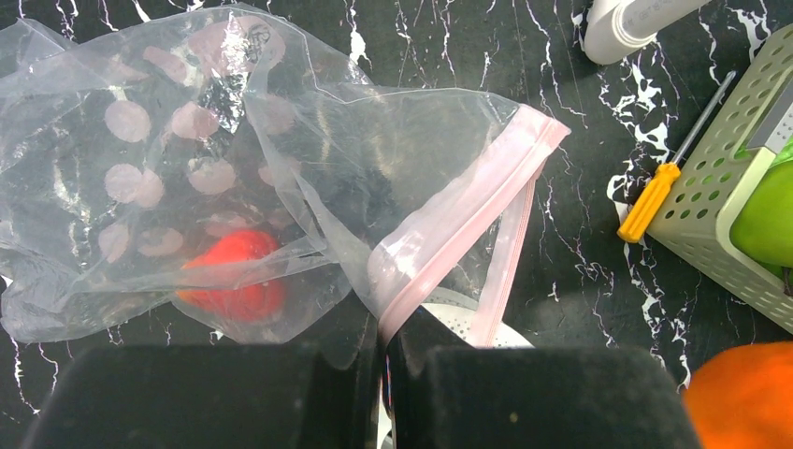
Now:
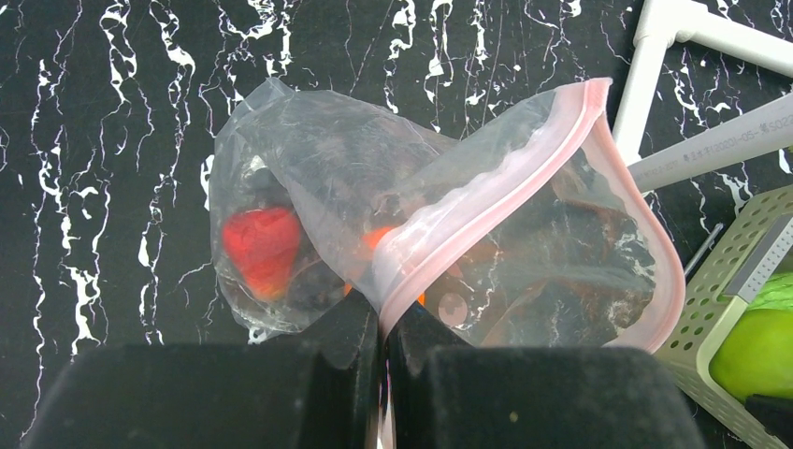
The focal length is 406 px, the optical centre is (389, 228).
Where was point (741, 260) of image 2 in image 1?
[762, 108]
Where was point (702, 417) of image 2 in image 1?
[707, 287]
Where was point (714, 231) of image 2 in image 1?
[726, 81]
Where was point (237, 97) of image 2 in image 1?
out of view
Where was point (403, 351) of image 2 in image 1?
on the gripper
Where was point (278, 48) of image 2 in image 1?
out of view
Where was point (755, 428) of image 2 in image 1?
[771, 290]
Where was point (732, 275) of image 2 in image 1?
[753, 127]
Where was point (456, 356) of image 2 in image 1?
on the gripper
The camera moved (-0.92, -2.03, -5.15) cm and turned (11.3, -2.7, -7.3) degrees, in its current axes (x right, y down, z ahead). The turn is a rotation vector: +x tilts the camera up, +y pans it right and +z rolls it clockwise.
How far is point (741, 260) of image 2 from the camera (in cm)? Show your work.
In image 1: (762, 108)
Lens distortion: small
With the camera's turn undone = (762, 108) rotated by (-11.3, 2.7, 7.3) degrees = (795, 237)
Disparity in x = 795 - 741 = 54 px
Pixels from centre = 795 - 389 = 406 px
Depth = (focal length * move right - pixels from centre * move ahead) / disparity = (406 * (-0.92) - 406 * (-5.15)) / 54 = (-373.52 - (-2090.9)) / 54 = 1717.38 / 54 = 31.8 cm
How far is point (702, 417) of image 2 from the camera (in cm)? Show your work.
In image 1: (707, 287)
Lens distortion: small
With the camera's turn undone = (707, 287) rotated by (-11.3, 2.7, 7.3) degrees = (744, 423)
Disparity in x = 744 - 702 = 42 px
Pixels from centre = 744 - 389 = 355 px
Depth = (focal length * move right - pixels from centre * move ahead) / disparity = (406 * (-0.92) - 355 * (-5.15)) / 42 = (-373.52 - (-1828.25)) / 42 = 1454.73 / 42 = 34.6 cm
